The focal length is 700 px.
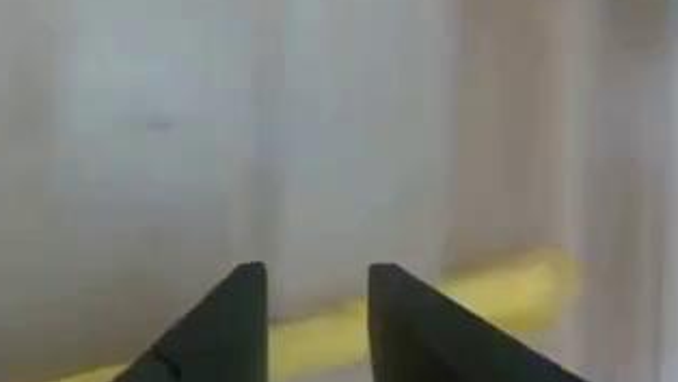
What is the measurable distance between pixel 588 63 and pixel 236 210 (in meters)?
0.105

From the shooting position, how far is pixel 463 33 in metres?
0.163

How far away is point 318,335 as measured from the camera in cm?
14.3

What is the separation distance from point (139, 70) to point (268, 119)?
0.027 meters

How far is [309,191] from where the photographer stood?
142 millimetres

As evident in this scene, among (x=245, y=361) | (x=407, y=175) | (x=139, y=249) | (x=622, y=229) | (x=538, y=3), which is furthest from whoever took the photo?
(x=622, y=229)

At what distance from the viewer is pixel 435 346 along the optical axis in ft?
0.260

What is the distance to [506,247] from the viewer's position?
17.3cm

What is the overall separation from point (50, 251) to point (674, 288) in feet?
0.569

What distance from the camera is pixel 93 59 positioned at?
4.57 inches

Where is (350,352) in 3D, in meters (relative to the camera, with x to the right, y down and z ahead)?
(0.002, 0.033, 0.147)

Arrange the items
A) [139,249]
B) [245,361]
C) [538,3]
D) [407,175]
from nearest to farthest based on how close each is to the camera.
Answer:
[245,361], [139,249], [407,175], [538,3]

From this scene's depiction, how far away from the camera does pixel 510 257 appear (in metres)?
0.174

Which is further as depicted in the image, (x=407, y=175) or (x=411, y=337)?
(x=407, y=175)

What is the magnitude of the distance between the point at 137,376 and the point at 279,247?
7.1cm

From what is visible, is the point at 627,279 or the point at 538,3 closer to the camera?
the point at 538,3

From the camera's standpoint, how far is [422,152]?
0.157 metres

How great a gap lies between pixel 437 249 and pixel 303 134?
0.141 feet

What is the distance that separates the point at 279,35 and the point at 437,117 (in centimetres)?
4.3

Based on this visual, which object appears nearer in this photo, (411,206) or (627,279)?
(411,206)

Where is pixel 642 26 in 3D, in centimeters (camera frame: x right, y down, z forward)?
(8.1, -4.4, 19.9)

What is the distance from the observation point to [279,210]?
138mm

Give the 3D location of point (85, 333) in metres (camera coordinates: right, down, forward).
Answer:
(-0.044, 0.025, 0.117)
